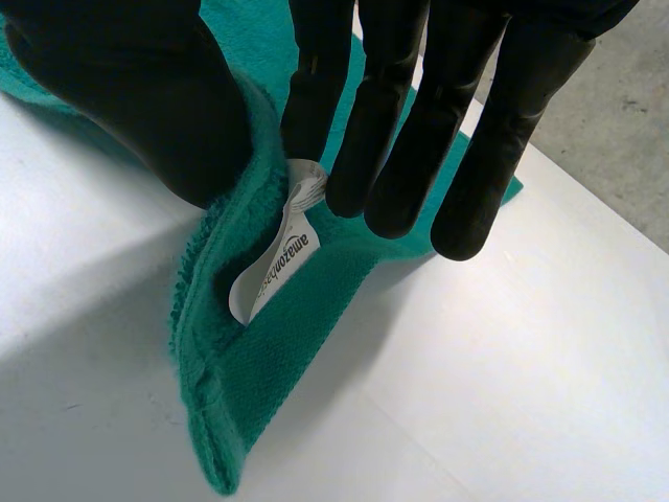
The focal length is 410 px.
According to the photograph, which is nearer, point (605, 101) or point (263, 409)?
point (263, 409)

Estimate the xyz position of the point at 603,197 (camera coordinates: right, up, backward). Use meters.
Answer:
(0.378, 0.070, -0.566)

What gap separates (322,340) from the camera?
15.9cm

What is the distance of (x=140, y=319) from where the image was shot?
5.41 inches

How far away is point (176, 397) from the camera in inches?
5.09

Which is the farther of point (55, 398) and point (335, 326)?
point (335, 326)

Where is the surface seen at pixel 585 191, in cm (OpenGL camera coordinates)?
(33.3, 7.3, -53.3)

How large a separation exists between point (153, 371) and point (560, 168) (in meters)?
0.60

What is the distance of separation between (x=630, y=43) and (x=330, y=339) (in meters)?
0.56

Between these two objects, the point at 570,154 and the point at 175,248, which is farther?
the point at 570,154

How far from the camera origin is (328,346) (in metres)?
0.16

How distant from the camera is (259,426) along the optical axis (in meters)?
0.13

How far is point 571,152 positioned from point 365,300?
1.682ft

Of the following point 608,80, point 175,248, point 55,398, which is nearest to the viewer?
point 55,398

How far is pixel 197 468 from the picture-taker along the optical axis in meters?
0.12

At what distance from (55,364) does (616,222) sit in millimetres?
596

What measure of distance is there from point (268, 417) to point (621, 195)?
60.4cm

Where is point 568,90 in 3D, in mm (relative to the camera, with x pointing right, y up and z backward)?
(311, 206, -535)

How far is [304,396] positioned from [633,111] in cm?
57.9

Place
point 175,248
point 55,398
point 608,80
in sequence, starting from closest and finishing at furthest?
point 55,398 < point 175,248 < point 608,80

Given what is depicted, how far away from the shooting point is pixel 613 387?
0.803 ft

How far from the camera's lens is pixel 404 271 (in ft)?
0.71

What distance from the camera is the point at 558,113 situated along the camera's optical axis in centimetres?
55.0
